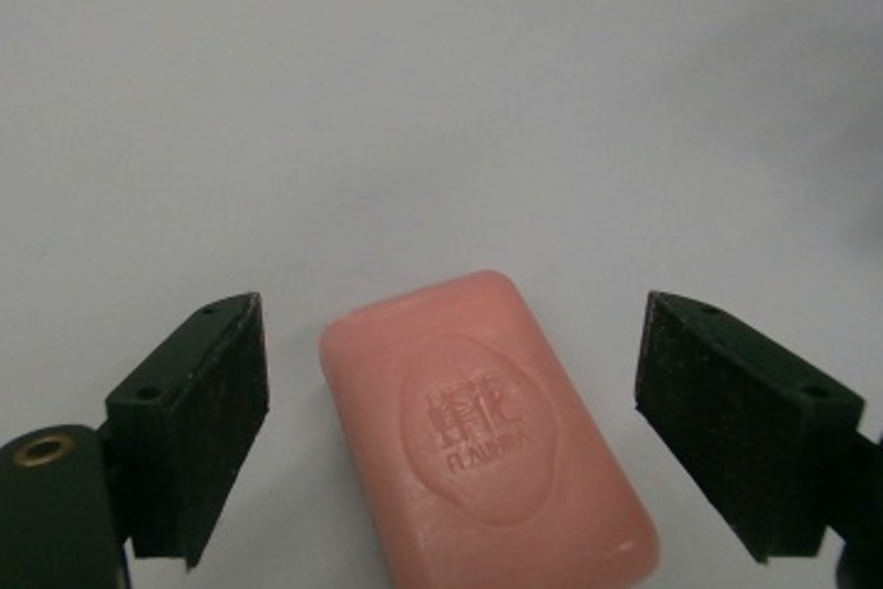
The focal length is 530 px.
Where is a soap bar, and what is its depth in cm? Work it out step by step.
Pixel: (504, 501)
Edge pixels: (366, 490), (589, 415)
Span in pixels = √((589 - 366)² + (490 - 415)²) = 235 px
Physical span ≈ 5.0 cm
Depth = focal length × physical span / span in pixels = 530 × 5.0 / 235 = 11.3 cm
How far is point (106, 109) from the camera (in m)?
0.21
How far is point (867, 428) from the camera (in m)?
0.14
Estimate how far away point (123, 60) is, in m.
0.23
